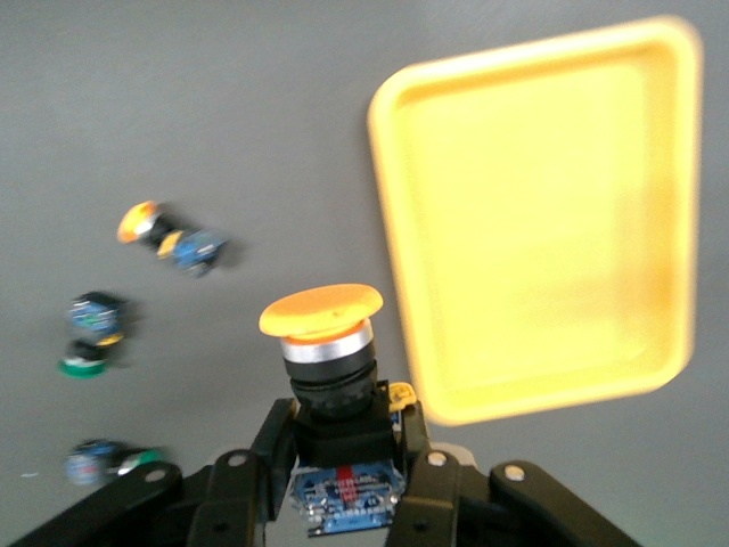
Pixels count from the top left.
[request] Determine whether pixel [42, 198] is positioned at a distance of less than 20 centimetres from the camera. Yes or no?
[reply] no
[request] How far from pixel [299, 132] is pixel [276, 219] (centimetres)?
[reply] 8.1 centimetres
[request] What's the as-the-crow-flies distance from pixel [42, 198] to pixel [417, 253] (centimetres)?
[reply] 35.0 centimetres
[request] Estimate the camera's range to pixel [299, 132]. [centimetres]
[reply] 39.0 centimetres
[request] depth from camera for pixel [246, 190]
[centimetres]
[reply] 40.4 centimetres
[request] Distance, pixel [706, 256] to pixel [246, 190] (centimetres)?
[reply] 45.0 centimetres
